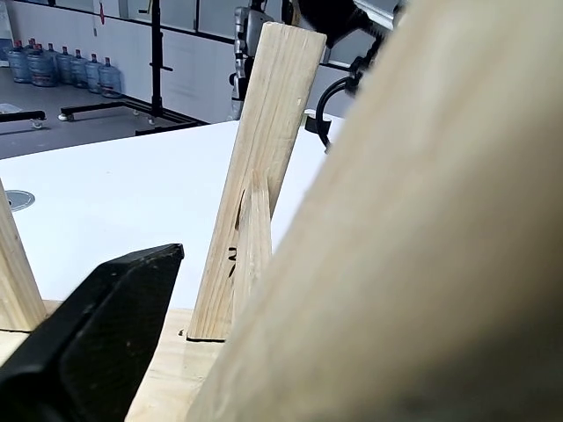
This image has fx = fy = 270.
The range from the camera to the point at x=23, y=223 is 310 mm.
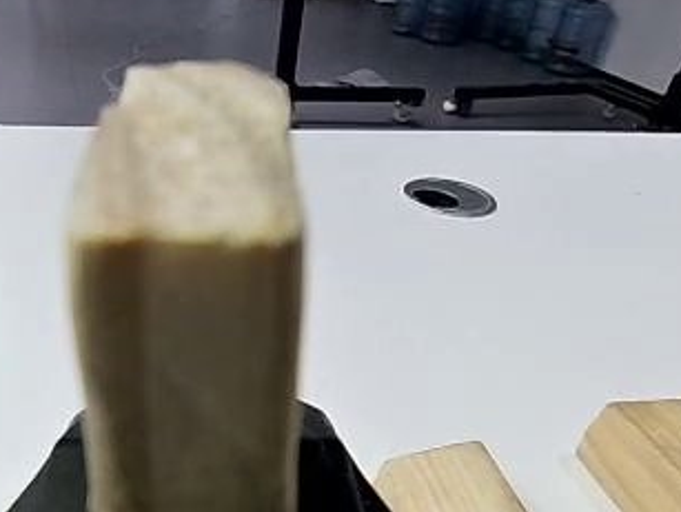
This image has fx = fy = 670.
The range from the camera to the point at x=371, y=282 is 358 mm.
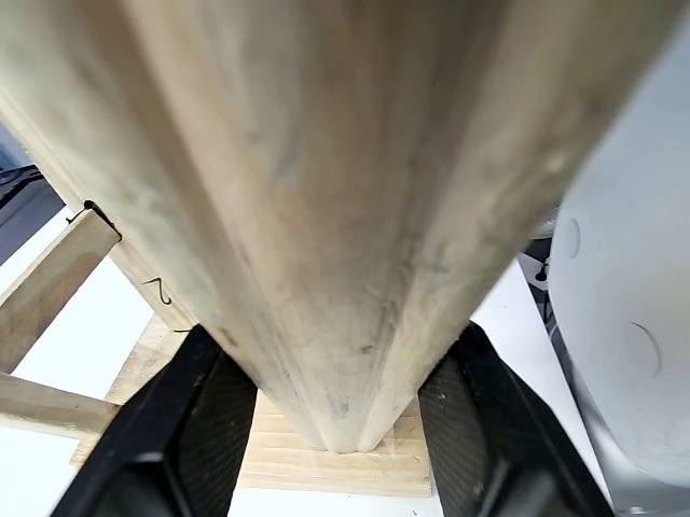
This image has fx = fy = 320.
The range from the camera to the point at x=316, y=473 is 186 mm.
